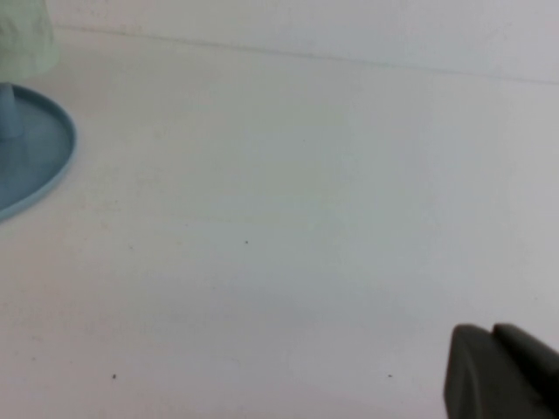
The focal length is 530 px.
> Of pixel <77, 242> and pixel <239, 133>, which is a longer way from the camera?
pixel <239, 133>
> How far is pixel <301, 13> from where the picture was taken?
about 545 mm
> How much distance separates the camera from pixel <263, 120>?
about 454 mm
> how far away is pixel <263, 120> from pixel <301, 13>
about 160 mm
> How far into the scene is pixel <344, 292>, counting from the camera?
about 319 mm
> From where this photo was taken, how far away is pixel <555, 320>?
about 324 mm
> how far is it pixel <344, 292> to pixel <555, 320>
about 130 mm
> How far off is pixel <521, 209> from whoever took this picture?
about 404 mm
